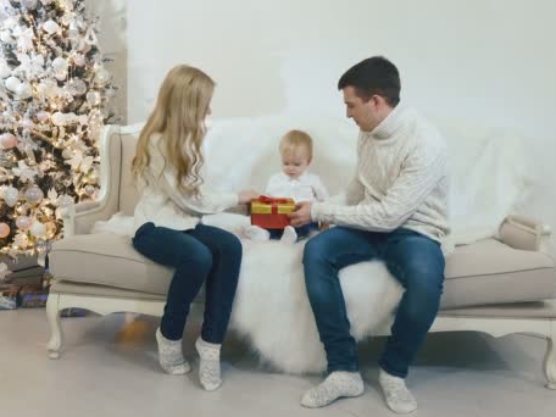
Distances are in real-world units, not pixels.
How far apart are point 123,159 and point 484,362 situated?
79.1 inches

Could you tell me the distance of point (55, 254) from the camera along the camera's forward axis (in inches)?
90.9

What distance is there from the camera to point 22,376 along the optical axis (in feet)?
7.25

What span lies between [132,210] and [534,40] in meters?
2.20

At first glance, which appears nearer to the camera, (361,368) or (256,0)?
(361,368)

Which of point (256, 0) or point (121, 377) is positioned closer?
point (121, 377)

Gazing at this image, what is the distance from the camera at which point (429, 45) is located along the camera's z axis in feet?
10.6

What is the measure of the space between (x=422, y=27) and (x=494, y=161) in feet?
2.91

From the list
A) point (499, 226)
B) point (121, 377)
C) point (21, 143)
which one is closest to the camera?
point (121, 377)

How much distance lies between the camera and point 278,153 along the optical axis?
9.98 feet

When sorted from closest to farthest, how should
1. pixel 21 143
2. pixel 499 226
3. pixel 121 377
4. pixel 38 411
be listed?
pixel 38 411 → pixel 121 377 → pixel 499 226 → pixel 21 143

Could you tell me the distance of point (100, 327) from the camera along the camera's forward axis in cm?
289

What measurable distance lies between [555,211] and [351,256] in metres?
1.36

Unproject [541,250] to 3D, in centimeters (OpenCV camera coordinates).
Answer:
(103, 16, 233)

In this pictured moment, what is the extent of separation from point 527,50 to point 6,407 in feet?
9.29

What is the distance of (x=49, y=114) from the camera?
3.27 meters

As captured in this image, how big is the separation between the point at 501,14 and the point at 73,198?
2.54 meters

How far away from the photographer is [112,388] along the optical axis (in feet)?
7.01

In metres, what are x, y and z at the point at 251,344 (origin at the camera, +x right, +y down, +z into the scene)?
(-0.10, 0.53, 2.28)

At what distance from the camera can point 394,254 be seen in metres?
2.19

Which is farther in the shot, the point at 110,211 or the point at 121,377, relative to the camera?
the point at 110,211

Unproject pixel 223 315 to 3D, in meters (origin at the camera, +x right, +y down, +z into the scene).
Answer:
(-0.20, 0.40, 2.17)

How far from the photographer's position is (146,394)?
209cm
